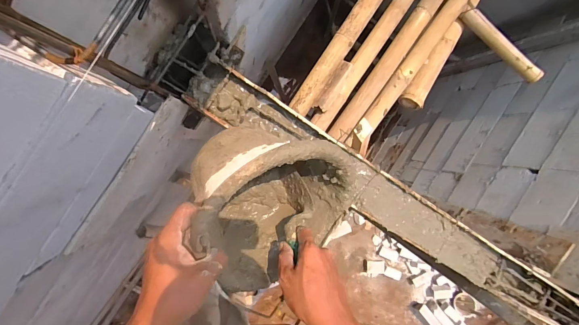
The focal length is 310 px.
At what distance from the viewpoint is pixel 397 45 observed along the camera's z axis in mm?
1157

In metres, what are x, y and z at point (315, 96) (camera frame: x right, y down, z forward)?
(0.096, -0.238, 1.130)

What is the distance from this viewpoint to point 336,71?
44.16 inches

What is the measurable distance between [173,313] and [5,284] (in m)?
0.326

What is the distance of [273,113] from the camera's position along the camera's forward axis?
0.752 metres

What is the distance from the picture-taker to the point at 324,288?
0.388m

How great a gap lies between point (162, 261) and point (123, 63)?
447mm

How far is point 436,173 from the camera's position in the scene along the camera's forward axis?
1.885m

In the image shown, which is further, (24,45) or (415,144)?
(415,144)

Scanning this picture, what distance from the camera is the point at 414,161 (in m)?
2.176

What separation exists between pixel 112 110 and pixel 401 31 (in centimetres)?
105.9

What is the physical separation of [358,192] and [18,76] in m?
0.671

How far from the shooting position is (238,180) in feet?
1.123

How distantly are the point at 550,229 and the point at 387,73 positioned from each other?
81.0cm

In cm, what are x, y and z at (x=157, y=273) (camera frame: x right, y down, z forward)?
(-13.8, 11.6, 32.6)

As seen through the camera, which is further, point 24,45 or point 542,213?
point 542,213

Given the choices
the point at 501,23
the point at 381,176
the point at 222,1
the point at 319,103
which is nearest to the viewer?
the point at 222,1

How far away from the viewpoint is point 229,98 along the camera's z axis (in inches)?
28.51

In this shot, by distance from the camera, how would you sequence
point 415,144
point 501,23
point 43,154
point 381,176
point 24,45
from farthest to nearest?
point 415,144 → point 501,23 → point 381,176 → point 43,154 → point 24,45

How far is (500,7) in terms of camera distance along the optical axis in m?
1.743

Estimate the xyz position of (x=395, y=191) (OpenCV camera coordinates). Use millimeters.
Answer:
(267, 74, 789)

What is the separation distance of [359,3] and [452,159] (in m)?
1.138

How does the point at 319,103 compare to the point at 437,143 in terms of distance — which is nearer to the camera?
the point at 319,103
